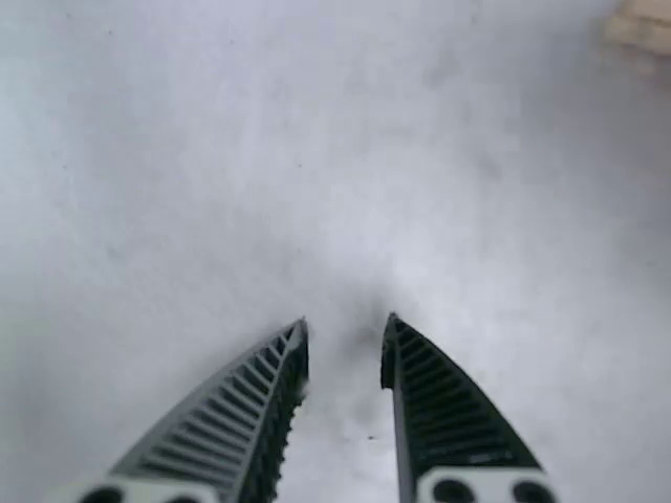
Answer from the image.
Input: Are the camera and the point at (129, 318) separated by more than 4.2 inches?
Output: Yes.
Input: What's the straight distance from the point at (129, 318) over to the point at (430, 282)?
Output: 9.2 centimetres.
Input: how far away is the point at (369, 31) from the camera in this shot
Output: 12.6 centimetres.
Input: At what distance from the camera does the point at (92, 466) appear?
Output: 15.4 centimetres.
